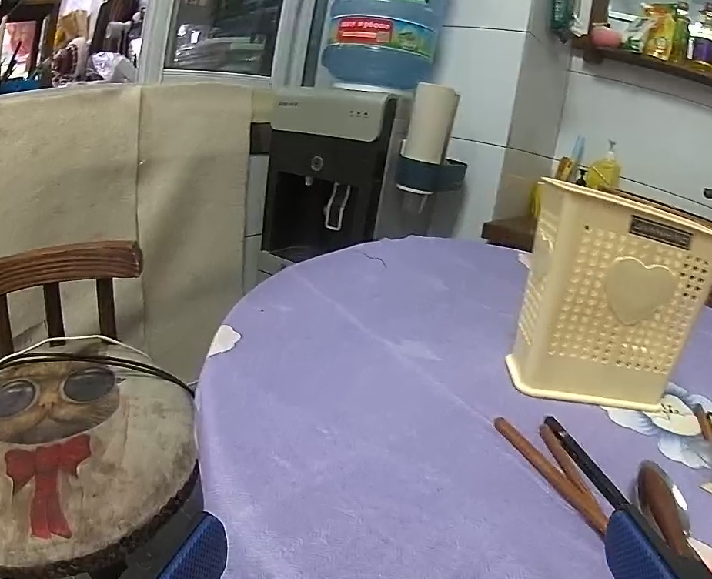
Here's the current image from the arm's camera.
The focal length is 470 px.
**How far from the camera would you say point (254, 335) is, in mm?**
approx. 377 millimetres

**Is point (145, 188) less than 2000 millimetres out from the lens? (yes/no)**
yes

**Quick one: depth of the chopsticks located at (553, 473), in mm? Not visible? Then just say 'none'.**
approx. 237 millimetres

